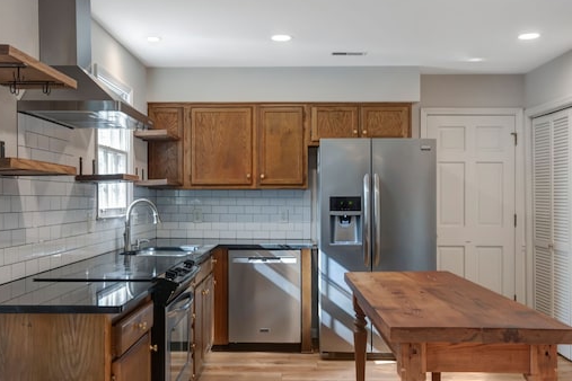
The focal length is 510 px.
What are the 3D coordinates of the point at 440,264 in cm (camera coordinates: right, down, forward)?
(150, 72, 499)

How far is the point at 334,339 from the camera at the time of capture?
421cm

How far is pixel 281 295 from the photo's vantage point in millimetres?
4336

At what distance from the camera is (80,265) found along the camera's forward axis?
2.89m

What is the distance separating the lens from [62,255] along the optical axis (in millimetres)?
2848

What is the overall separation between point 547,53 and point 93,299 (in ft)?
13.3

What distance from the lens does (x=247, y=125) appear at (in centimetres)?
462

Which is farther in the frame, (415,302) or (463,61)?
(463,61)

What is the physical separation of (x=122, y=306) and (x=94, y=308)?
3.9 inches

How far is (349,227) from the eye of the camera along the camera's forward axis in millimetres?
4253

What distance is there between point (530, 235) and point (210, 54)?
3.41 metres

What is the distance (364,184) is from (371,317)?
1.97 meters

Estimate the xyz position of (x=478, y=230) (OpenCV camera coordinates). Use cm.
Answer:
(188, 39, 501)

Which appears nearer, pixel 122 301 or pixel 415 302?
pixel 122 301

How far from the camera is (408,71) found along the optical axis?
15.3 ft

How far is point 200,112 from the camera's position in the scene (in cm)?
462

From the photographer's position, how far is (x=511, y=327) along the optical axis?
6.31 feet

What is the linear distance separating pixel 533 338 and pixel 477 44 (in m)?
2.74

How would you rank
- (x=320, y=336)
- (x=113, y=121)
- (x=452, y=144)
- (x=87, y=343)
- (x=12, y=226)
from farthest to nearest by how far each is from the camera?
(x=452, y=144) > (x=320, y=336) > (x=113, y=121) > (x=12, y=226) > (x=87, y=343)

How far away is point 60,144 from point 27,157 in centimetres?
35

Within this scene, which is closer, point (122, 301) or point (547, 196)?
point (122, 301)

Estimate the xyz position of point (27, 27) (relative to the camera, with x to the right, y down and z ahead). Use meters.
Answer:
(-1.29, -0.82, 2.51)

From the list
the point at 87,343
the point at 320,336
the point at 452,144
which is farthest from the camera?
the point at 452,144
